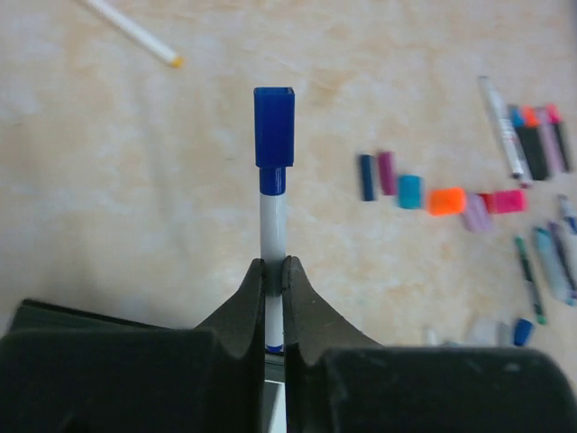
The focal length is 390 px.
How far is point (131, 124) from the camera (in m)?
0.262
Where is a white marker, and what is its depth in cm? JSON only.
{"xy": [129, 27], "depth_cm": 26.6}
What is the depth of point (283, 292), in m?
0.110
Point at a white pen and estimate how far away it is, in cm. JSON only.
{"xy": [495, 104], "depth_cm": 46.7}
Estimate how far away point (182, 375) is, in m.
0.032
